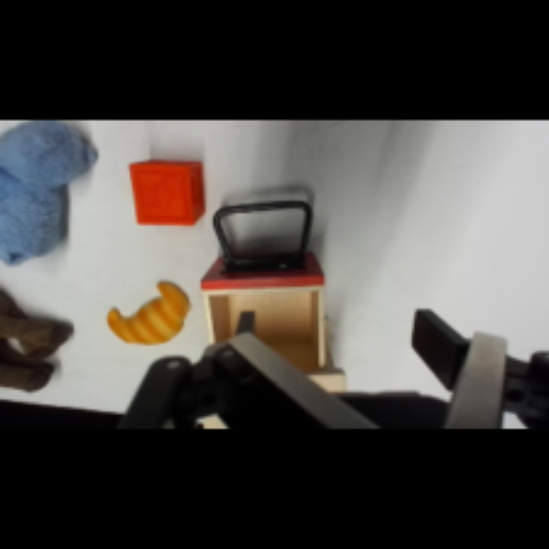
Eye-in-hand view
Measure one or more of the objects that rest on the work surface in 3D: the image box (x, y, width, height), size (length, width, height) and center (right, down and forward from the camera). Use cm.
red block: [130, 162, 76, 63], [6.0, 5.7, 5.2], [-10.3, -8.6, 30.5] cm
orange toy croissant: [108, 282, 83, 64], [11.2, 6.3, 2.7], [-15.8, 5.7, 38.1] cm

